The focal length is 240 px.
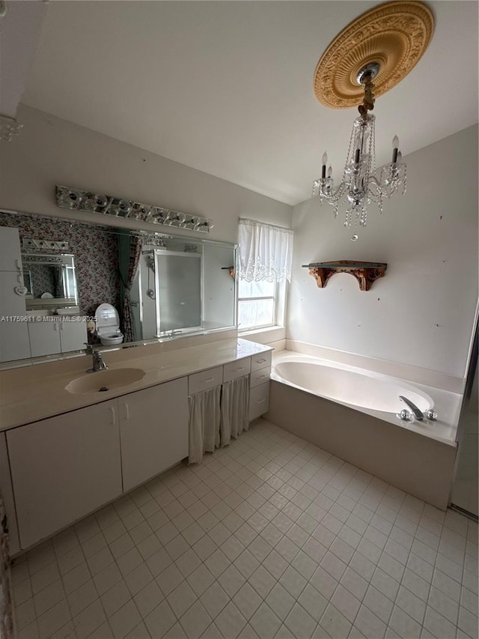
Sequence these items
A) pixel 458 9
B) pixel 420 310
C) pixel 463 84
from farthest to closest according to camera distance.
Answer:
pixel 420 310 > pixel 463 84 > pixel 458 9

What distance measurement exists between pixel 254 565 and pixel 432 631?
763mm

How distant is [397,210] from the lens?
2316 millimetres

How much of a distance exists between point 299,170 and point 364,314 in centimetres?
159

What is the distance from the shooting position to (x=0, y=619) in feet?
2.43

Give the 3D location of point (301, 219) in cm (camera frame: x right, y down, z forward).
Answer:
(78, -124, 304)

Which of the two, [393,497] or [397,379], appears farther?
[397,379]

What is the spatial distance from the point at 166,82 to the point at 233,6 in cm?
49

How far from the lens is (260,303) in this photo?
3.18m

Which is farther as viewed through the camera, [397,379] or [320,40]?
[397,379]

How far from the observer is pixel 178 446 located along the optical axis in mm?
1748

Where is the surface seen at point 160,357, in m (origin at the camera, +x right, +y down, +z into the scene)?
(-0.65, 0.32, 2.02)

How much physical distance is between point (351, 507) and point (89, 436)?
5.44ft

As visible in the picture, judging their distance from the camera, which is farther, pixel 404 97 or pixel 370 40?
pixel 404 97

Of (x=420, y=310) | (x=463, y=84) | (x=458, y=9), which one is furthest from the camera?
(x=420, y=310)

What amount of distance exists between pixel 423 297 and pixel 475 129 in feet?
4.37

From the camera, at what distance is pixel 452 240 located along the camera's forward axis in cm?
206

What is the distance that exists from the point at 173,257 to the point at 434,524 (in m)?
2.59

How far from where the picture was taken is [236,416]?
217 cm

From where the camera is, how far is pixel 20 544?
115 centimetres

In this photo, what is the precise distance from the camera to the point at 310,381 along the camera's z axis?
2.92 m

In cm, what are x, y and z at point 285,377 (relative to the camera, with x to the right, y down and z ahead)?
(55, 70, 291)

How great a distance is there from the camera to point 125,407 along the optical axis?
56.1 inches
